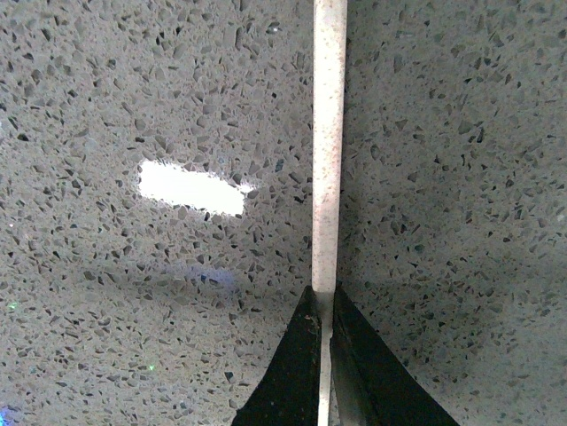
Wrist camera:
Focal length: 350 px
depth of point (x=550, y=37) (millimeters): 78
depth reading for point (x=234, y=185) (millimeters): 92
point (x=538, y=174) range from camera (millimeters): 87
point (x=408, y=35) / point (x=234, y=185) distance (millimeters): 54
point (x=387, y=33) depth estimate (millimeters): 78
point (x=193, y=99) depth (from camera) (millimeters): 85
